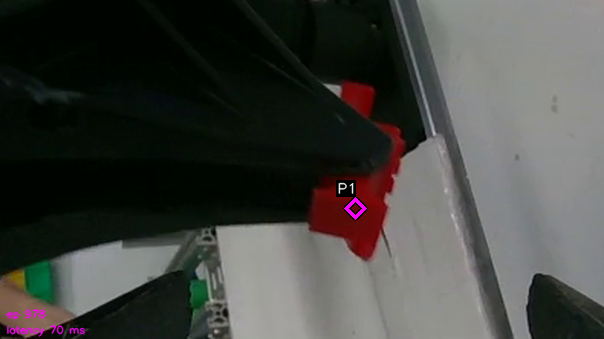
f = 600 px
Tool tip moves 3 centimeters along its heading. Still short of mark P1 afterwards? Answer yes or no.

no

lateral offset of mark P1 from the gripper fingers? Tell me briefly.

Just about 0.1 centimeters to the left.

